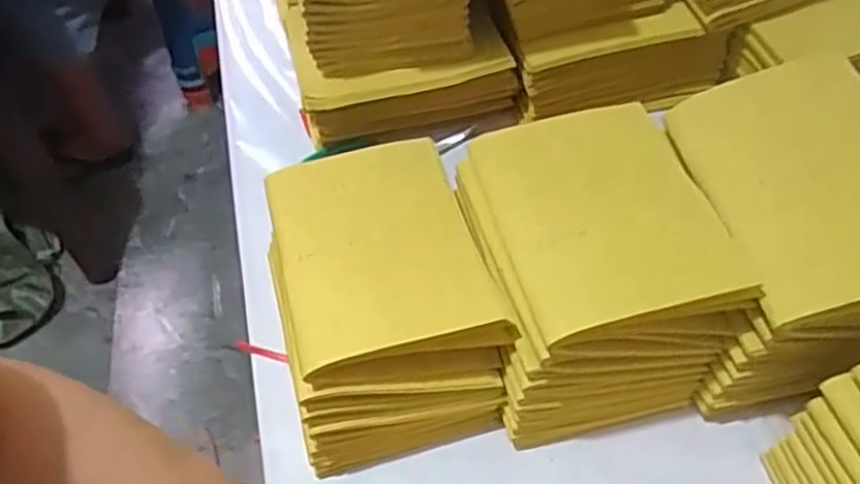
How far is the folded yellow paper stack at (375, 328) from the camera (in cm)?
45.5
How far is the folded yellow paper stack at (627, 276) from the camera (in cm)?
44.8
